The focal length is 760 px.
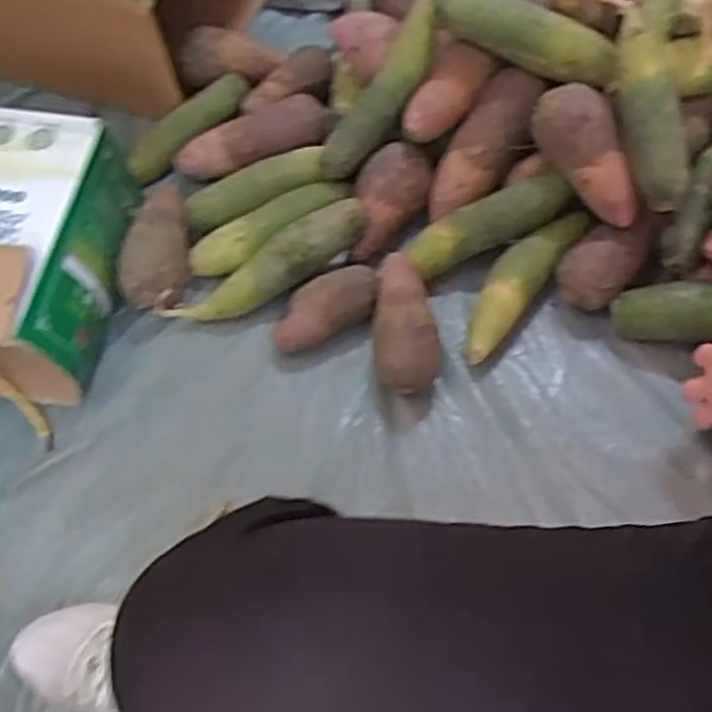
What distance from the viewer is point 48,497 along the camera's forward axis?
0.740 meters

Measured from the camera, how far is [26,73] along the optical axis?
3.382ft

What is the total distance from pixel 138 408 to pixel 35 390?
109 millimetres

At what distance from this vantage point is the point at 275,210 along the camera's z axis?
86.7 cm

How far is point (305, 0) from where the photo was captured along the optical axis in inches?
42.80

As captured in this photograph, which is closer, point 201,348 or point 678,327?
point 678,327

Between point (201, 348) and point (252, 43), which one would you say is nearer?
point (201, 348)

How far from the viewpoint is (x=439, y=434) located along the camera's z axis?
0.746 meters

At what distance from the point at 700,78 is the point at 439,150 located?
10.81 inches

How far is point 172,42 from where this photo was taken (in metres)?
0.971

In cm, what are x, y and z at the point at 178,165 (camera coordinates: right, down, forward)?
(-20.8, -22.2, 91.9)

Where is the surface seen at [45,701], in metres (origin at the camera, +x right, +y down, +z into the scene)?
(-0.263, 0.293, 0.636)

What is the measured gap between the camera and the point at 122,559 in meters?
0.699

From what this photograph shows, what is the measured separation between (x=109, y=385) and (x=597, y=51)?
0.606m

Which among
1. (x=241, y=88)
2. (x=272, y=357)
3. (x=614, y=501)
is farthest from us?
(x=241, y=88)

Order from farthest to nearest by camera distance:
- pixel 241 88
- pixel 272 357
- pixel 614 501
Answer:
pixel 241 88, pixel 272 357, pixel 614 501

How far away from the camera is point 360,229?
819 mm

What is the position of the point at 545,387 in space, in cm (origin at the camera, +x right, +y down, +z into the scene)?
(19.3, 3.2, 76.3)

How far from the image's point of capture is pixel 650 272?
0.807m

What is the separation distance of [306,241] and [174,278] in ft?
0.465

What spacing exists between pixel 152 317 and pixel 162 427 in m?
0.133

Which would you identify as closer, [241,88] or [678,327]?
[678,327]

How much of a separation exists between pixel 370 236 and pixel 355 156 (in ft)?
0.314
